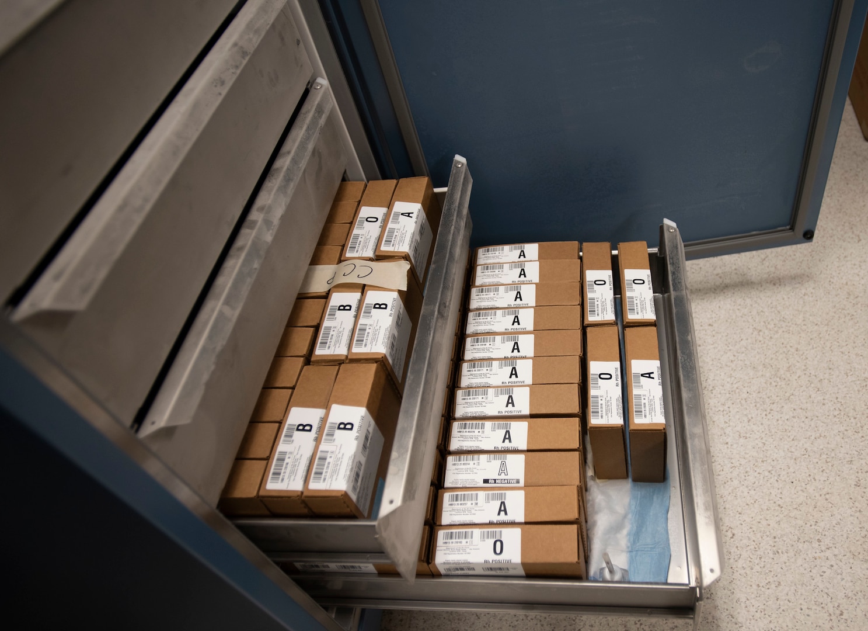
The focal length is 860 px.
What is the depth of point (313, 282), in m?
1.02
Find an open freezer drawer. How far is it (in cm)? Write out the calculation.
Position in the image: (422, 447)
Endpoints: (274, 559), (700, 392)
Span in pixels = sqrt((700 - 274)**2 + (559 - 392)**2) = 458 px
Actual span ~ 49.1 cm
Depth = focal length * actual span / span in pixels = 860 * 49.1 / 458 = 92.2 cm
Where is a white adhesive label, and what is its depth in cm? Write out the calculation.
Position in the image: (348, 454)
Endpoints: (351, 406), (356, 505)
Span in pixels = sqrt((356 - 351)**2 + (505 - 406)**2) = 99 px
Actual span ~ 9.8 cm
Depth = focal length * actual span / span in pixels = 860 * 9.8 / 99 = 85.1 cm
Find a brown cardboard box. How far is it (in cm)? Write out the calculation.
Position in the image: (645, 405)
Endpoints: (641, 327), (650, 481)
Span in pixels = sqrt((650 - 641)**2 + (481 - 327)**2) = 154 px
Actual span ~ 17.7 cm
Depth = focal length * actual span / span in pixels = 860 * 17.7 / 154 = 98.8 cm
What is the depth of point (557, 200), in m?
1.27
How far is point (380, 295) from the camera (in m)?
0.97
